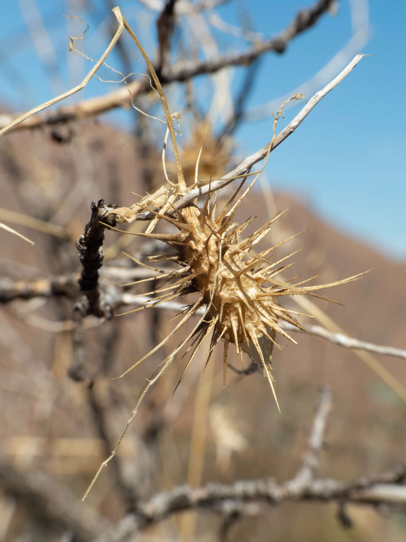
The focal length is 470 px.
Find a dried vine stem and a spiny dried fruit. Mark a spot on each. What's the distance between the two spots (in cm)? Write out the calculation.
Dried vine stem: pixel (260, 153), depth ≈ 8.4 cm
Spiny dried fruit: pixel (228, 283), depth ≈ 9.4 cm
Difference across the image ≈ 2.4 cm
Depth difference = 9.4 - 8.4 = 1.0 cm
Straight-line distance = √(difference across the image² + depth difference²) = √(2.4² + 1.0²) = 2.6 cm
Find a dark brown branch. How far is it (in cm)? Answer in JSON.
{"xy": [92, 259], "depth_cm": 10.6}
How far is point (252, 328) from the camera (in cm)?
9.5
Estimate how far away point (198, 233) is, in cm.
9.3
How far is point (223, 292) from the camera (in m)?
0.09
